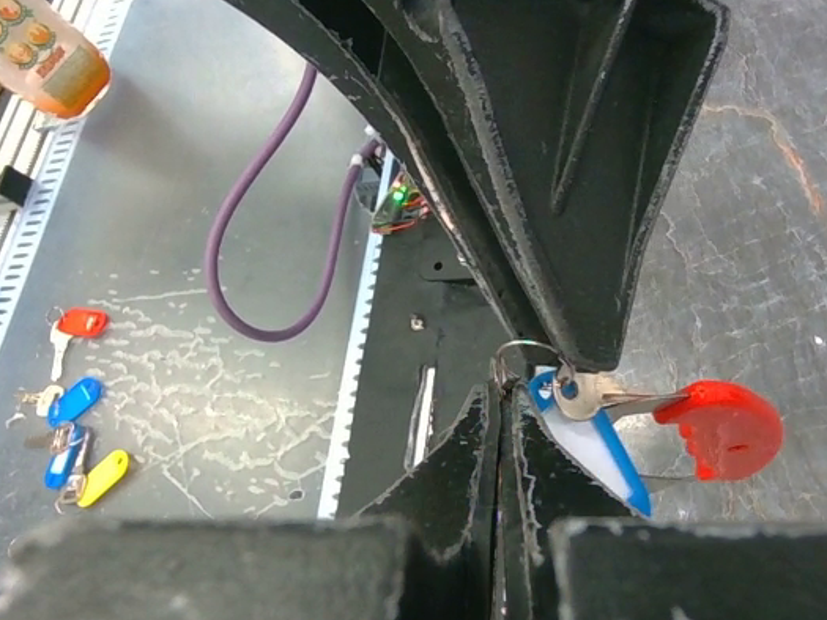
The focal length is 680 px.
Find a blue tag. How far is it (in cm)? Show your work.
Position in the image: (82, 397)
Edges: (49, 423), (100, 382)
Apparent size = √((100 - 49)² + (423 - 382)²) = 65 px
Actual size ≈ 4.8 cm
Depth = focal length · actual size / apparent size = 680 · 4.8 / 65 = 50.2 cm
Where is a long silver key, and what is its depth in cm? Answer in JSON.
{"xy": [59, 339], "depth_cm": 54.4}
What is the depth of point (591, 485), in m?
0.09
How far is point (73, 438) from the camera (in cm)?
49.6
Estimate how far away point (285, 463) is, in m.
0.44
